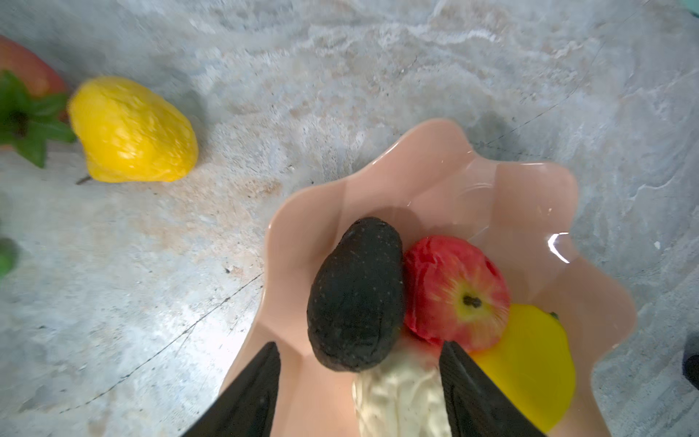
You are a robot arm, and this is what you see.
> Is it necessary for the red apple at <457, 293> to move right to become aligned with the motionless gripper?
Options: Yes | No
No
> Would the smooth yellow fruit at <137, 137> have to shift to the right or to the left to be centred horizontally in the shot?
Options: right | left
right
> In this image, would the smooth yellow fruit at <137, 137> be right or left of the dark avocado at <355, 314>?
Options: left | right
left
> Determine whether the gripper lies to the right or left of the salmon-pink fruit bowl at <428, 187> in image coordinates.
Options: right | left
left
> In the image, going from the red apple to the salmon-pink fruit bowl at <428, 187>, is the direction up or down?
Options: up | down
up
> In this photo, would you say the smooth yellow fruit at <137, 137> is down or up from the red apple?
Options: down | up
up
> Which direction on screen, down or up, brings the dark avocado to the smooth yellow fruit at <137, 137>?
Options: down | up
up
